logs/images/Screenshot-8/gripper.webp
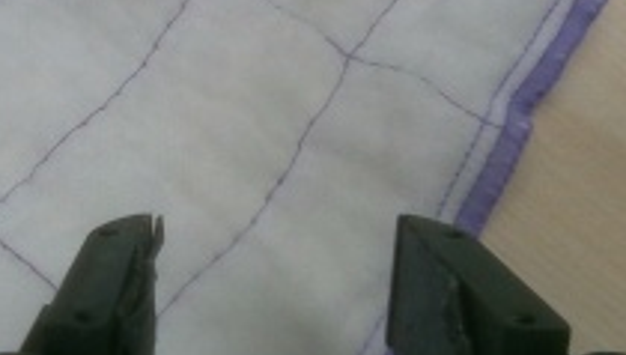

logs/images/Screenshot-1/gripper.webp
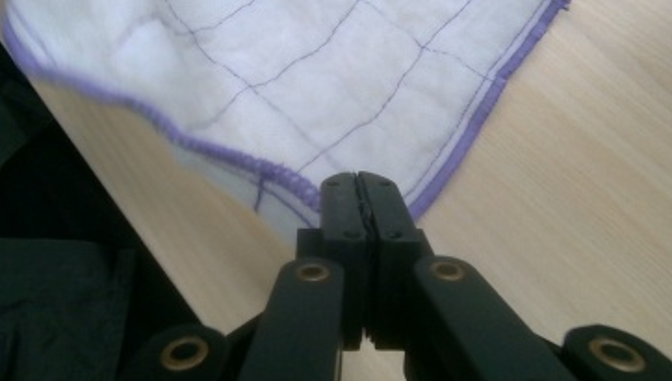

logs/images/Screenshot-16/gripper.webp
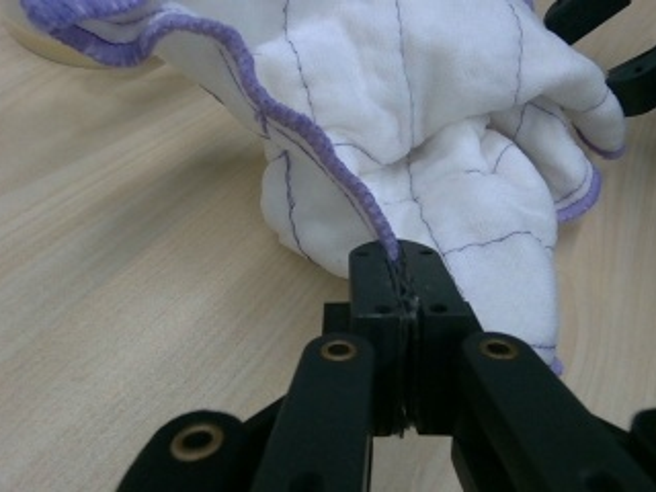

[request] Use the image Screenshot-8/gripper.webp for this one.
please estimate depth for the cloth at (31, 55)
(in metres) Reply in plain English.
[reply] It's roughly 0.154 m from the lens.
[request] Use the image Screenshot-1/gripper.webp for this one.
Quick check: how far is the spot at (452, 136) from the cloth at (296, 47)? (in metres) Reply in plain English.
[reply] 0.088 m or so.
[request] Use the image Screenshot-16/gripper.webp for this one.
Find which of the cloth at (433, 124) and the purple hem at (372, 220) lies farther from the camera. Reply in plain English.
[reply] The cloth sits farther back.
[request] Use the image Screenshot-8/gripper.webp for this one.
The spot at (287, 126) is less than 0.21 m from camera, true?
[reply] yes
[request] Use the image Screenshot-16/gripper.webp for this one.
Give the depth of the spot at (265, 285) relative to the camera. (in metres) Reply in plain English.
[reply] It's 0.146 m away.
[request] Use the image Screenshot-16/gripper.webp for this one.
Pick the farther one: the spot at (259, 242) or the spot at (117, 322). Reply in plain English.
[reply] My answer is the spot at (259, 242).
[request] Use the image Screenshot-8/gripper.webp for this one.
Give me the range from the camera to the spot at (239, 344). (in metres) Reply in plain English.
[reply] Roughly 0.132 m.
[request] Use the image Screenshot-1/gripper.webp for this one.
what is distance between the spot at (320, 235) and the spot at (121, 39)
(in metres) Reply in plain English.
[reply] Straight line: 0.140 m.
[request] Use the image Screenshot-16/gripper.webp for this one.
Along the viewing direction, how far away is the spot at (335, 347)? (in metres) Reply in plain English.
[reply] 0.070 m.
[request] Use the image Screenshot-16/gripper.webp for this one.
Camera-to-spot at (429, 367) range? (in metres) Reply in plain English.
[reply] That's 0.075 m.
